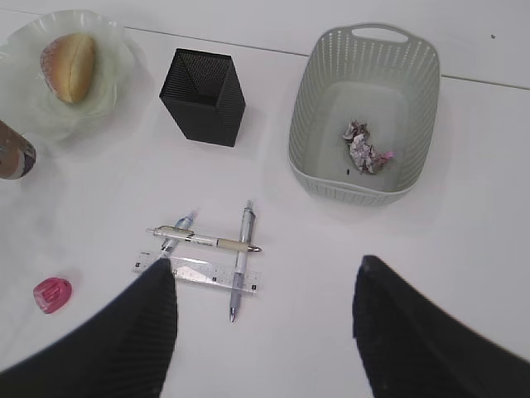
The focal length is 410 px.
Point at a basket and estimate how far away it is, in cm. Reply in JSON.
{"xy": [382, 83], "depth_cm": 56.9}
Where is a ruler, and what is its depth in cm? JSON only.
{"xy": [188, 269], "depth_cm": 50.9}
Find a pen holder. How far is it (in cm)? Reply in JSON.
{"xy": [201, 94], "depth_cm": 58.2}
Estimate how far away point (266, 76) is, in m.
0.605
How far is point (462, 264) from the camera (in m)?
0.480
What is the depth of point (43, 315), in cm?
51.5
